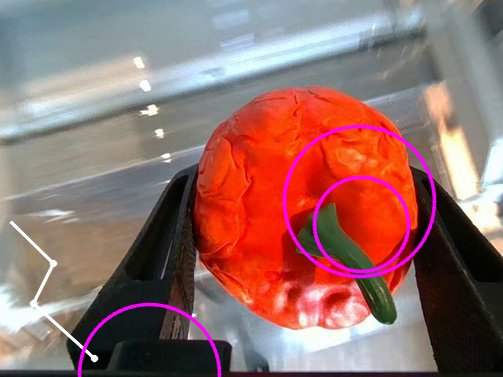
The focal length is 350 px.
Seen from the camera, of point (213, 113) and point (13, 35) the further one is point (213, 113).
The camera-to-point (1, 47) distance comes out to 32.0 cm.
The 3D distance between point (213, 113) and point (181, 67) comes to 6.1 cm.
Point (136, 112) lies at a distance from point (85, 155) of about 7.2 cm.
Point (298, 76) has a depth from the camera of 39.1 cm.
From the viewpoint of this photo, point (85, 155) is 39.5 cm away.
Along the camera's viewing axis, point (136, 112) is 39.6 cm out.
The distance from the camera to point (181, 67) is 35.4 cm.
